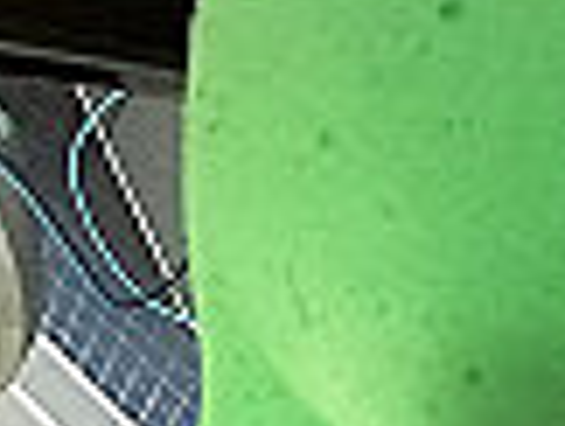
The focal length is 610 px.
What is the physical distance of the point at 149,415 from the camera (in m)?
1.063

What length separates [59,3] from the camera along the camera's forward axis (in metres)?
0.146

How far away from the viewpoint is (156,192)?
0.530 metres

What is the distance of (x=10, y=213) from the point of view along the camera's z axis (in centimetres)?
54.6

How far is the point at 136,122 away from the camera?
0.532m

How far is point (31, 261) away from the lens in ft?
1.848

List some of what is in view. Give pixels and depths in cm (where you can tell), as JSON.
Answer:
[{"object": "dark gridded mat", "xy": [122, 359], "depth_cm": 105.0}, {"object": "bright green sponge", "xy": [540, 192]}]
